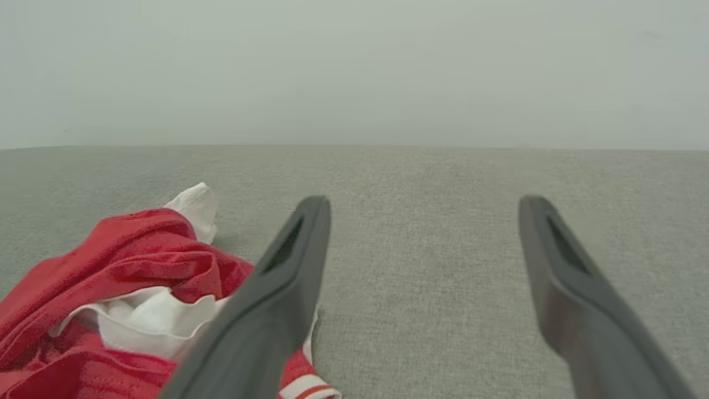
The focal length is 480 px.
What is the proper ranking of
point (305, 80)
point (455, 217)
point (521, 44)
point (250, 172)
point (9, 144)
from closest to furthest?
point (455, 217) → point (250, 172) → point (521, 44) → point (305, 80) → point (9, 144)

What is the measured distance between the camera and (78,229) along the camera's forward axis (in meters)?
0.436

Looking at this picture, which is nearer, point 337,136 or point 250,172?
point 250,172

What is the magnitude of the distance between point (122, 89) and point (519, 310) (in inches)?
28.64

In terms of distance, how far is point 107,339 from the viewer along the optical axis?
21.9cm

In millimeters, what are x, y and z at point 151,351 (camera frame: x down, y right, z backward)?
(64, -86, -215)

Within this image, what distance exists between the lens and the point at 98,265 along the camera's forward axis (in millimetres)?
241

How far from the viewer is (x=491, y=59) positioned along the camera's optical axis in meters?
0.596

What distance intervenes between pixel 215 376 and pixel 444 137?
0.634 meters

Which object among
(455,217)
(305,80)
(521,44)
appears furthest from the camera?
(305,80)

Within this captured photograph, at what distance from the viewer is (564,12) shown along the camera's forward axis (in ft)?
1.771

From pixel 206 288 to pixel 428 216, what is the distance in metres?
0.181

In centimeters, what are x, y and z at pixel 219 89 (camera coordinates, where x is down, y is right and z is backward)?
(-16.7, -20.0, -73.5)

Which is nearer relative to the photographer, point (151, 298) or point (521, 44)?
point (151, 298)

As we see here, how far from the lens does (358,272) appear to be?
1.086ft

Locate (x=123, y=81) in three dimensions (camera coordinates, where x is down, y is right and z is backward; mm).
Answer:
(-185, -358, -777)

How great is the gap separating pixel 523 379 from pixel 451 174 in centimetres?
22.0

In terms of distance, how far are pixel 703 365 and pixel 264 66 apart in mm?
625

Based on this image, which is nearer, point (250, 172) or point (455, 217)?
point (455, 217)

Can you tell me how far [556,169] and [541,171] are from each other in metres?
0.016

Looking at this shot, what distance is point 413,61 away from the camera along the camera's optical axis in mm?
627

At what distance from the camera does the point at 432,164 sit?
0.454 m

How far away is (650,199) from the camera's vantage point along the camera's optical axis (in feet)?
1.182
